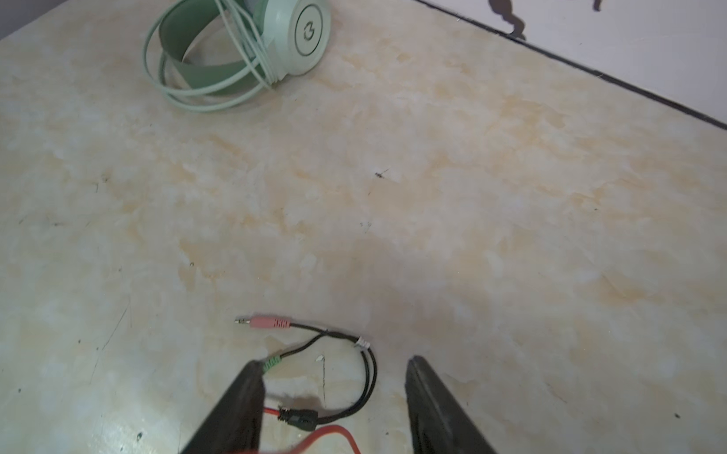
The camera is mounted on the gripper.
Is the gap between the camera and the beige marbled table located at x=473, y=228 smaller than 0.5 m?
yes
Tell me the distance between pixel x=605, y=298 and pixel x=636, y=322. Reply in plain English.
distance from pixel x=605, y=298 to pixel x=636, y=322 is roughly 0.028 m
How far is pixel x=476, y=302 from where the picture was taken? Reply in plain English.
The distance between the lens and pixel x=476, y=302 is 0.289 m.
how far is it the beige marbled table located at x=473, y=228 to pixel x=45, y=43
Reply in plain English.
Straight-line distance, the beige marbled table located at x=473, y=228 to pixel x=45, y=43: 0.593 m.
